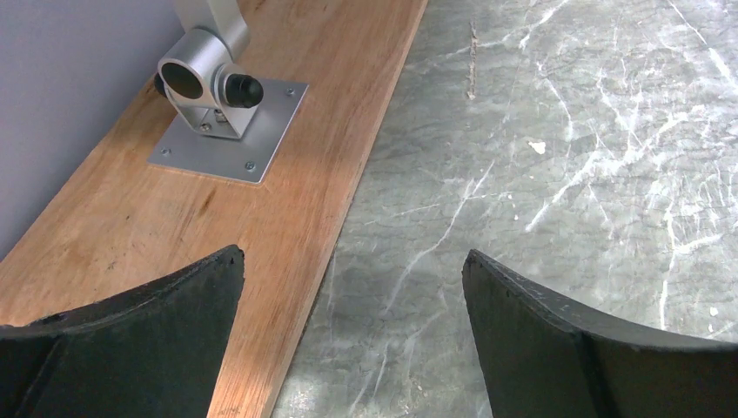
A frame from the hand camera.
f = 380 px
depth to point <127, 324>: 77 mm.
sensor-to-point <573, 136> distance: 267 mm.
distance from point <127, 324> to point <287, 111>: 240 mm.
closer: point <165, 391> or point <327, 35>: Point <165, 391>.
